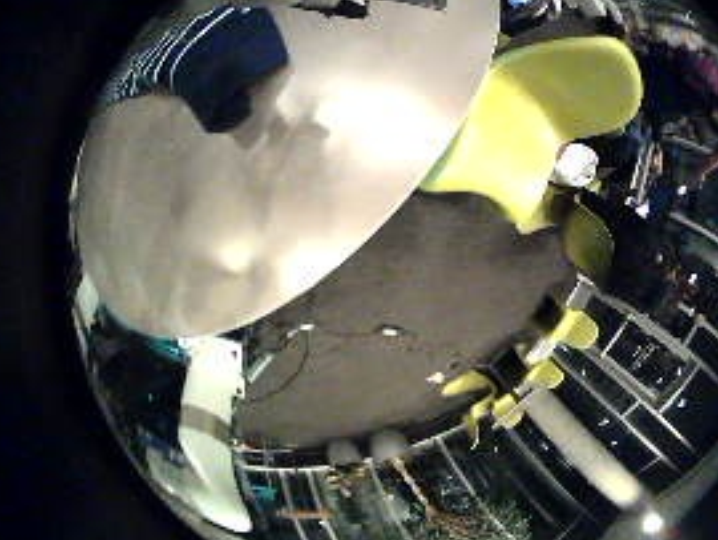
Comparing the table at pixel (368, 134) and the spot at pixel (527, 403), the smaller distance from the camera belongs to the table at pixel (368, 134).
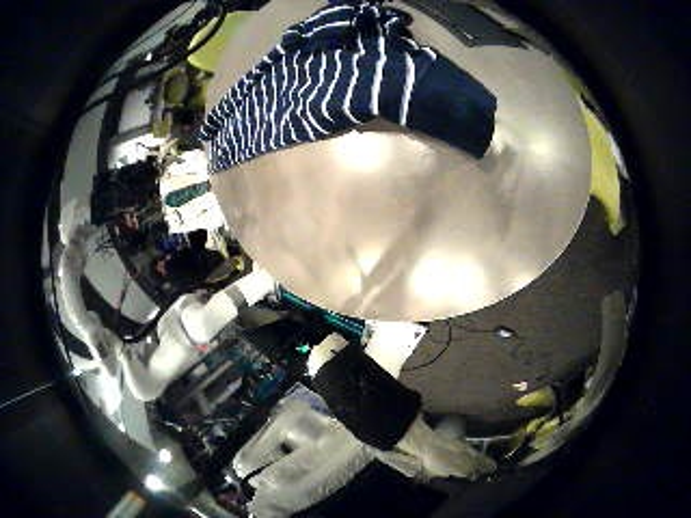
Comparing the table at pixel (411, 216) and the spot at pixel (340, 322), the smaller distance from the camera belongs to the table at pixel (411, 216).
